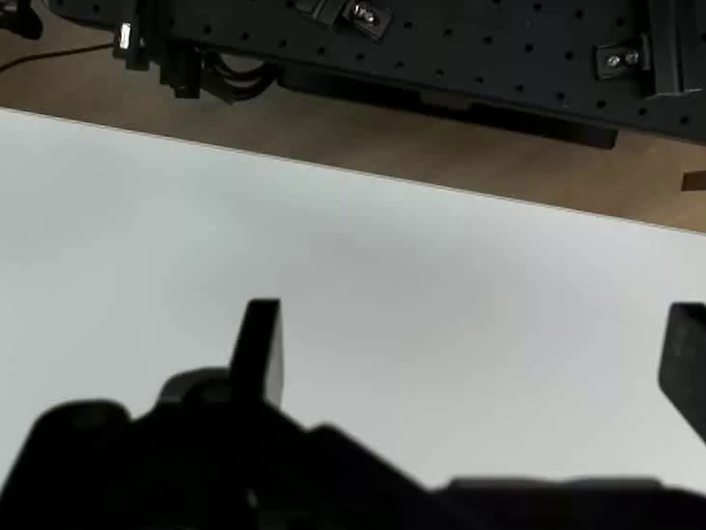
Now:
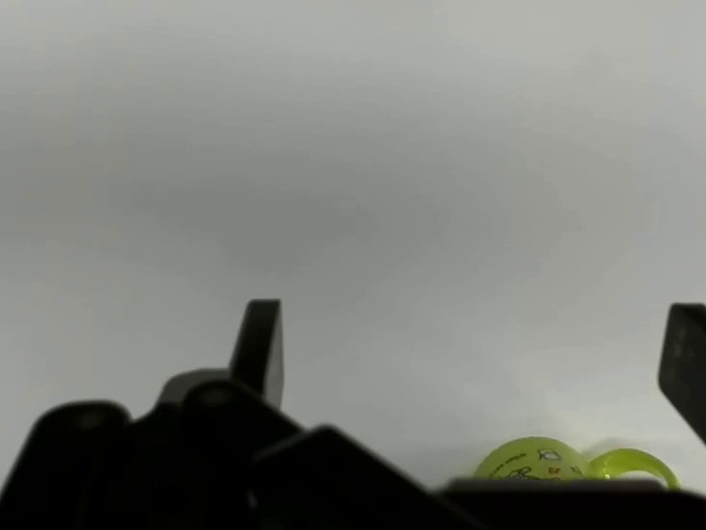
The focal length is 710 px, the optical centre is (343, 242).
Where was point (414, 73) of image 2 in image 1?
[377, 319]
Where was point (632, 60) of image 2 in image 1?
[532, 333]
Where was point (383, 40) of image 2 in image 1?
[358, 295]
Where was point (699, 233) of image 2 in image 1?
[577, 464]
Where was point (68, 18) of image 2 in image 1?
[157, 253]
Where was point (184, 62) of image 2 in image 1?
[225, 290]
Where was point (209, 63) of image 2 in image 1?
[242, 293]
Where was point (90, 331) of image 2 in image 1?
hidden
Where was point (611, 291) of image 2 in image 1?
hidden
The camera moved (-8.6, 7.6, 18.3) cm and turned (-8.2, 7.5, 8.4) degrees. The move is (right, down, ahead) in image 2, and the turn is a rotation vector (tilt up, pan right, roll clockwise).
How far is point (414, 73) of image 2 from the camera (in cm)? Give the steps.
In image 1: (377, 319)
Lens distortion: small
Corrected for the turn = (377, 319) rotated by (8.2, -7.5, -8.4) degrees = (288, 218)
Disparity in y = 218 - 73 = 145 px
Pixels from centre = 218 - 242 = -24 px
Depth = (focal length * move down - pixels from centre * move ahead) / disparity = (710 * 7.6 - (-24) * 18.3) / 145 = (5396 - (-439.2)) / 145 = 5835.2 / 145 = 40.2 cm
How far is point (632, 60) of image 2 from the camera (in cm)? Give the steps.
In image 1: (532, 333)
Lens distortion: small
Corrected for the turn = (532, 333) rotated by (8.2, -7.5, -8.4) degrees = (438, 209)
Disparity in x = 438 - 632 = -194 px
Pixels from centre = 438 - 343 = 95 px
Depth = (focal length * move right - pixels from centre * move ahead) / disparity = (710 * (-8.6) - 95 * 18.3) / (-194) = (-6106 - 1738.5) / (-194) = -7844.5 / (-194) = 40.4 cm
